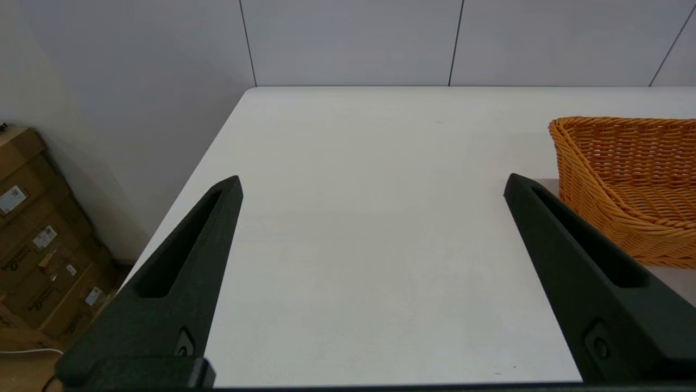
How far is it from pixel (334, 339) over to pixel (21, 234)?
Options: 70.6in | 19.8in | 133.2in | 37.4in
37.4in
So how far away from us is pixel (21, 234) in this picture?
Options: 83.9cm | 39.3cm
83.9cm
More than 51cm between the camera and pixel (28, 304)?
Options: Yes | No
Yes
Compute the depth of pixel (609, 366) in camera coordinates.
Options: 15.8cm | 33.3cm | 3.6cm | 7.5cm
7.5cm
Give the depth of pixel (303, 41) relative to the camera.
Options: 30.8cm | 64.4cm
64.4cm
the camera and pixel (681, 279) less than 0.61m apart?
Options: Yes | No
Yes
